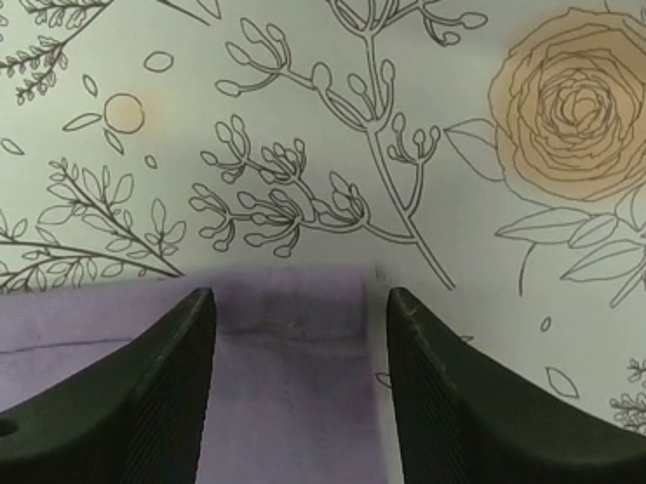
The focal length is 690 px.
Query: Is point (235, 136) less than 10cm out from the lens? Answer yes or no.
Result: no
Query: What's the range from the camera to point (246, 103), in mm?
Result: around 144mm
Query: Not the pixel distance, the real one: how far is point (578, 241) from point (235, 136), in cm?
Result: around 7.6cm
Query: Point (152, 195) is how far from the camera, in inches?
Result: around 5.9in
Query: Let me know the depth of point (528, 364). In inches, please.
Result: around 6.1in
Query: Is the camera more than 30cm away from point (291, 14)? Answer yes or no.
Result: no
